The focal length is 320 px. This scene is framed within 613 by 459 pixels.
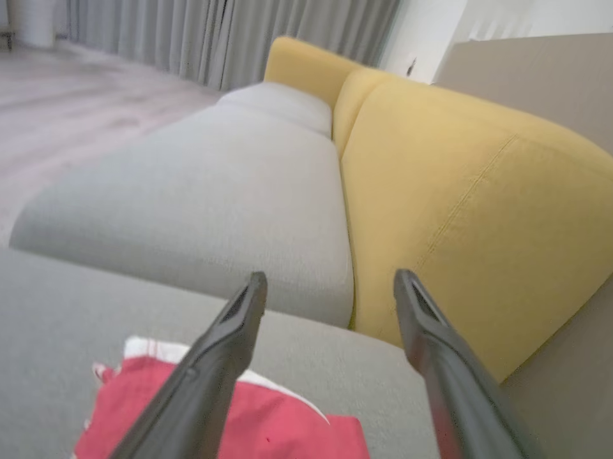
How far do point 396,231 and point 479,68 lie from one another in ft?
3.075

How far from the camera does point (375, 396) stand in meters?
0.327

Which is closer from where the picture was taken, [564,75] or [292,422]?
[292,422]

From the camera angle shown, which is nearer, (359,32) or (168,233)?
(168,233)

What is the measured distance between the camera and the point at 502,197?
1.260 feet

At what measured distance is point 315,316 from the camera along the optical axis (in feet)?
1.690

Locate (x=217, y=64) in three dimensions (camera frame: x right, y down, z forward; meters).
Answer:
(-0.856, -1.593, 3.215)

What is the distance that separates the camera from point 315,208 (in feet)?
2.379

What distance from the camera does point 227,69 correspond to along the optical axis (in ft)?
10.608

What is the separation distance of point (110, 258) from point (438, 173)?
19.60 inches

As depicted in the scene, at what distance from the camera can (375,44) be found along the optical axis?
3088mm

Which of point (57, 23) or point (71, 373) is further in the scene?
point (57, 23)

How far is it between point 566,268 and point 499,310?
0.350 feet

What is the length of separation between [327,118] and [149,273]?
1590 millimetres

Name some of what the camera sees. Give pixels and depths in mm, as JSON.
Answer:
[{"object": "yellow backrest", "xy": [477, 210], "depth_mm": 395}]

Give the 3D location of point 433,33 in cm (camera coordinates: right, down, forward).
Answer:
(67.1, -103.8, 168.9)

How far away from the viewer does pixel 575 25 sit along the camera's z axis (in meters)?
1.022

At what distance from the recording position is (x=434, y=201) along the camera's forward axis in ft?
1.444
